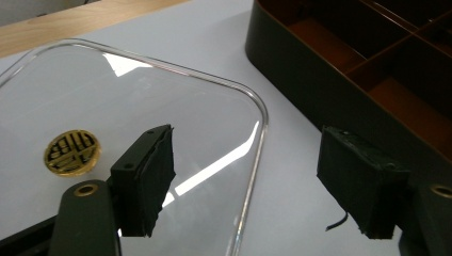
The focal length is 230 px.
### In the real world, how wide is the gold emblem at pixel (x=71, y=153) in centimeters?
3 centimeters

